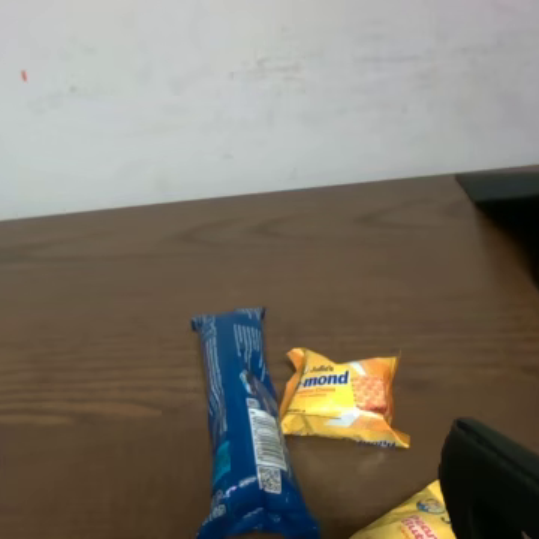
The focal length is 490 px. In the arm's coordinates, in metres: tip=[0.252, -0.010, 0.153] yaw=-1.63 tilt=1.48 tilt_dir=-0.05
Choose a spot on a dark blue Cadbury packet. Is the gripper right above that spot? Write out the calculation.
Dark blue Cadbury packet: pixel (258, 503)
Going straight down, the gripper lands: below the picture
Error right in the picture ≈ 0.009 m
Error up in the picture ≈ 0.071 m
Picture right, in the arm's axes = (cos(yaw), sin(yaw)) = (cos(-1.63), sin(-1.63)) = (-0.059, -0.998)
Picture up, in the arm's axes = (-sin(yaw), cos(yaw)) = (0.998, -0.059)
Move = error right * picture right + error up * picture up = 0.009 * (-0.059, -0.998) + 0.071 * (0.998, -0.059) = (0.070, -0.013) m
Target = tip + move = (0.252, -0.010) + (0.070, -0.013) = (0.322, -0.023) m
Distance to move = sqrt(0.070^2 + (-0.013)^2) = 0.071 m
Lined up (within 0.02 m)? 0.071 >= 0.02, so no
